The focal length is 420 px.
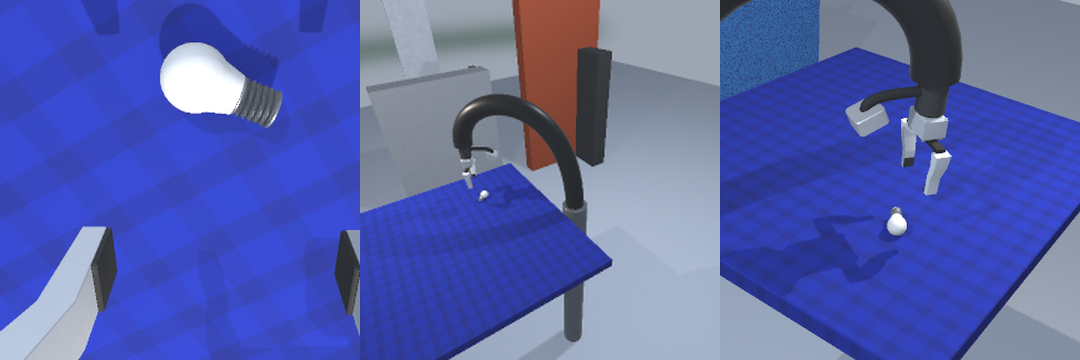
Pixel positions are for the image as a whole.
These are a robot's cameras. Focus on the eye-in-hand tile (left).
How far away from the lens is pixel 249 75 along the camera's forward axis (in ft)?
0.58

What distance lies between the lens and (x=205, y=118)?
18.9cm

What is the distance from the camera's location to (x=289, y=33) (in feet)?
0.55

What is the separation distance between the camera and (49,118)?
19.6 cm

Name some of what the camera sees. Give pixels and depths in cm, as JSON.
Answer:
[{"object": "bulb", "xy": [215, 85], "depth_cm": 15.5}]

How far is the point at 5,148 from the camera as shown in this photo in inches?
8.08

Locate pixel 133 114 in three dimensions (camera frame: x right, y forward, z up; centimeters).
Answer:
(-2.1, 19.1, 3.0)

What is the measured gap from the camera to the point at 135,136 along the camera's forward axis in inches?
7.75

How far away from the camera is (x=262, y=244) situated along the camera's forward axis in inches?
8.73

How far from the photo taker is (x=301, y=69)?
0.17m

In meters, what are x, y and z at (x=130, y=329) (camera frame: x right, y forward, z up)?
(-0.027, 0.259, -0.085)
